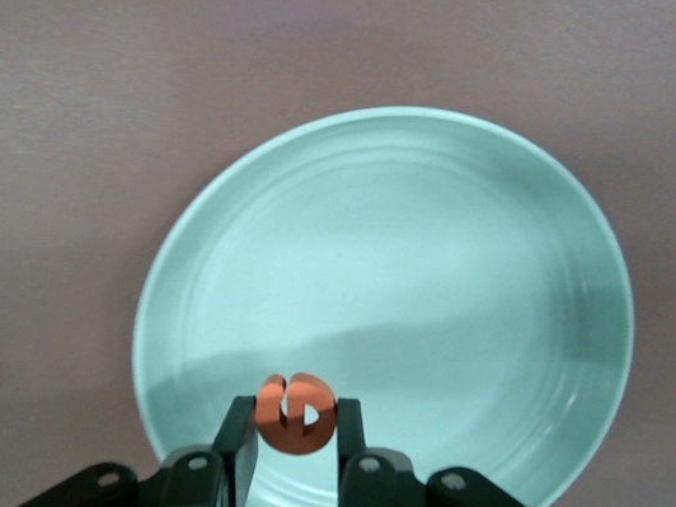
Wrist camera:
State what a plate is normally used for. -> A plate is normally used for serving or holding food.
What is the range offset of the point at column 454, row 198 behind the point at column 356, row 456? Answer in cm. Number only. -> 7.8
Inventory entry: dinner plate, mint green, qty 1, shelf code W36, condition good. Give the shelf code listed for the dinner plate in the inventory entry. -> The shelf code listed for the dinner plate is W36.
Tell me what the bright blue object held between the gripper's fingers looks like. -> It's orange, not blue; rounded with a curved slot.
What distance separates the point at column 26, row 423 from the camera? Answer in cm. Number only. -> 21.2
Camera-to-round mint-green plate located at column 454, row 261 range? Answer in cm. Number only. -> 20.7
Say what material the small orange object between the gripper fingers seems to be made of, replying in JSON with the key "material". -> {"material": "plastic"}
